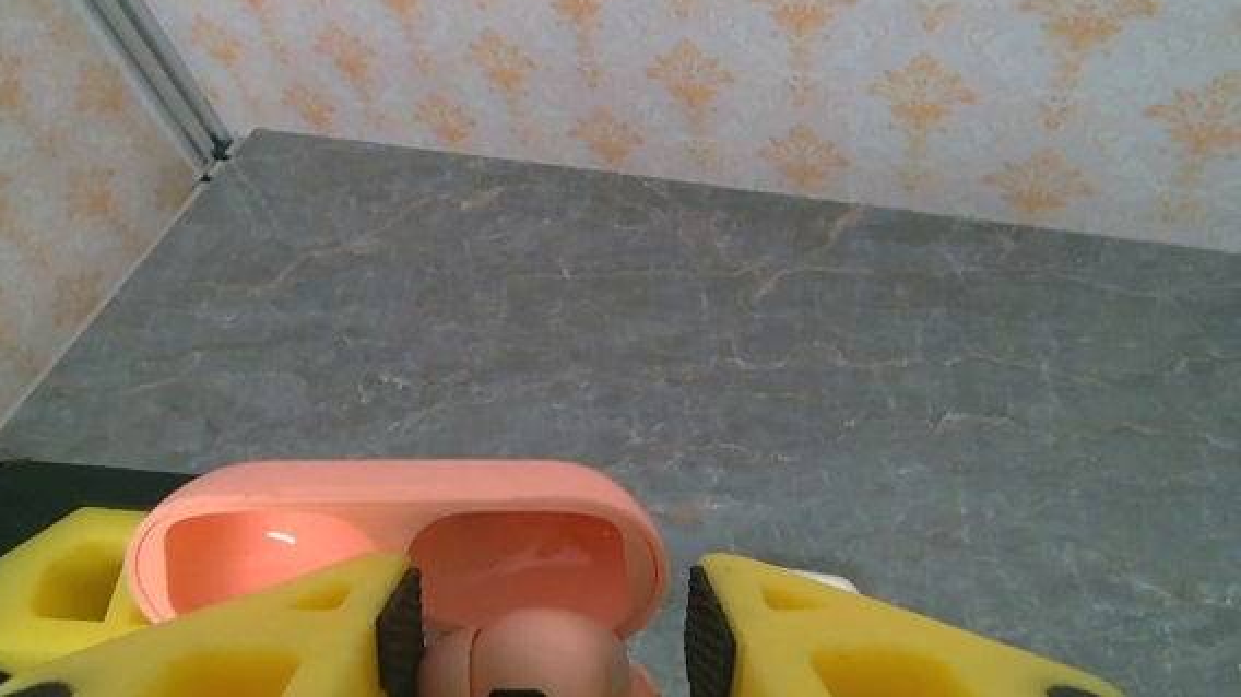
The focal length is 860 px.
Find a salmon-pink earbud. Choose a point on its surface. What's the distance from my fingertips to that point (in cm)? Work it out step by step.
Where the fingertips would meet: at (554, 593), depth ≈ 9.3 cm
Salmon-pink earbud: at (529, 689), depth ≈ 8.3 cm
Ahead = object depth - fingertip depth = 8.3 - 9.3 = -1.0 cm
Right of the fingertips ≈ -0.2 cm
Down from the fingertips ≈ 0.5 cm
Distance = √(ahead² + right² + down²) = √((-1.0)² + (-0.2)² + 0.5²) = 1.1 cm
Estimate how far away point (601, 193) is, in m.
0.649
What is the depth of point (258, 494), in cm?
9.4
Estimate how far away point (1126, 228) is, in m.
0.516
